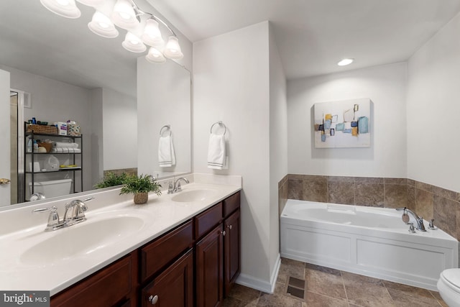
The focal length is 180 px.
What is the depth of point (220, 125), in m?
1.84
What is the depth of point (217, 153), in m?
1.78
